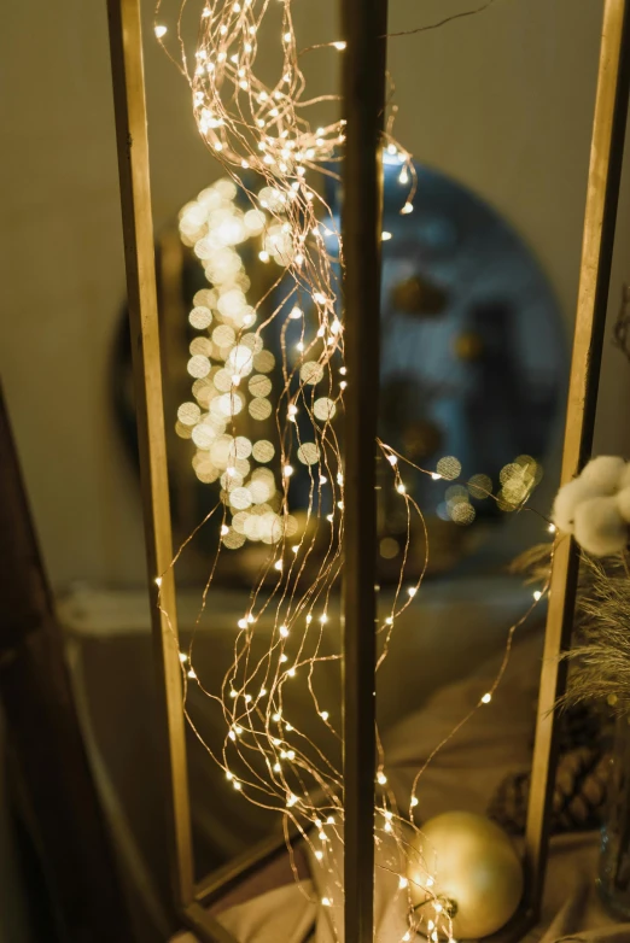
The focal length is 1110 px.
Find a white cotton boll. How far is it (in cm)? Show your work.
Location: (600, 527)
Edges: (591, 498), (610, 554)
Span in the image = sqrt((610 - 591)^2 + (554 - 498)^2) = 59 px
Actual span ≈ 3.4 cm
Depth = focal length * actual span / span in the image = 1110 * 3.4 / 59 = 64.0 cm
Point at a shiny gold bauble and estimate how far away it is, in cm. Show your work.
Location: (466, 873)
Edges: (435, 818), (499, 929)
Span in the image = sqrt((499 - 435)^2 + (929 - 818)^2) = 128 px
Actual span ≈ 8.7 cm
Depth = focal length * actual span / span in the image = 1110 * 8.7 / 128 = 75.4 cm
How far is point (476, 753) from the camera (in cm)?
94.1
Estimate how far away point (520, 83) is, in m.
1.066
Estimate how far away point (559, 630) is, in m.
0.718
